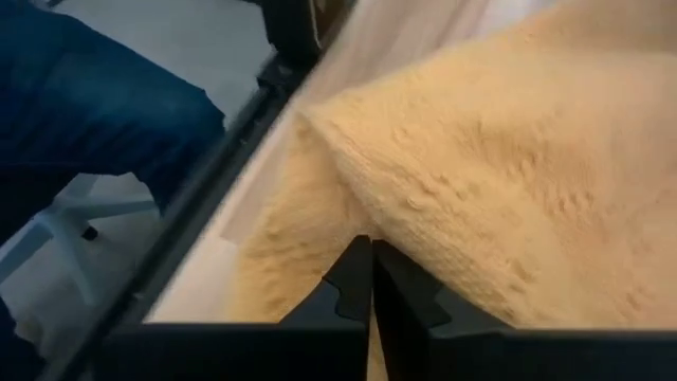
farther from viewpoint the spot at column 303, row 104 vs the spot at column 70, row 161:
the spot at column 70, row 161
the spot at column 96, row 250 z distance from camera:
97 centimetres
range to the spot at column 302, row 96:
17 centimetres
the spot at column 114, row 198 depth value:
92 centimetres
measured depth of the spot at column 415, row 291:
7 centimetres
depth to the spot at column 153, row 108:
51 centimetres
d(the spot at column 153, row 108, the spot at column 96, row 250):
69 centimetres
